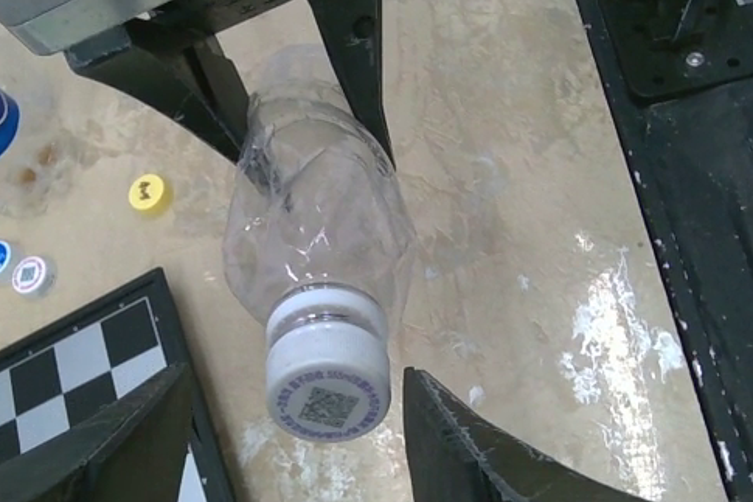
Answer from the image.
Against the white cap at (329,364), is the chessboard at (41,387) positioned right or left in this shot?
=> left
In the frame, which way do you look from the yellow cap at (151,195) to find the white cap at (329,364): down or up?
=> down
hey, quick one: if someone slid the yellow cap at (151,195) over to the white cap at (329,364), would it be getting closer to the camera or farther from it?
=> closer
